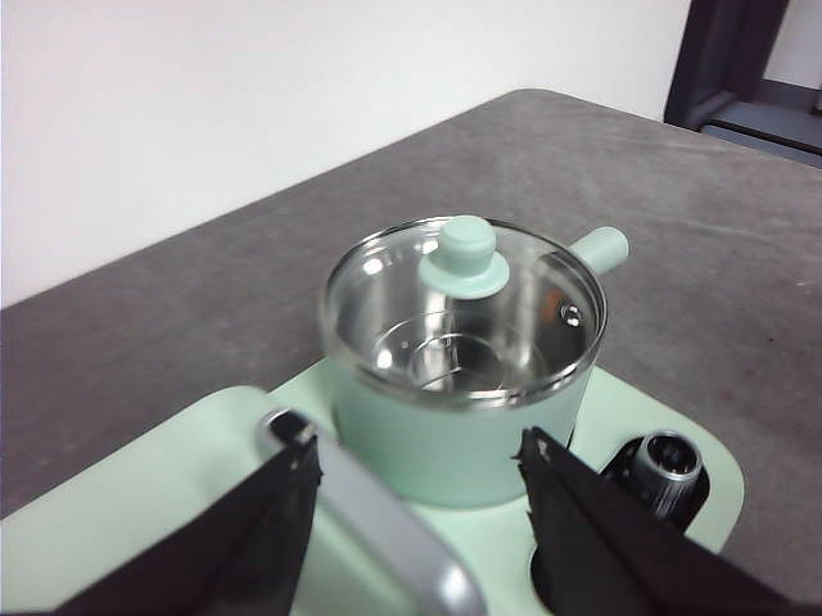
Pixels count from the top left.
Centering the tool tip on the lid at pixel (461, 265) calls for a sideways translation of two centimetres right.
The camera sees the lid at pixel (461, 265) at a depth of thirty centimetres.
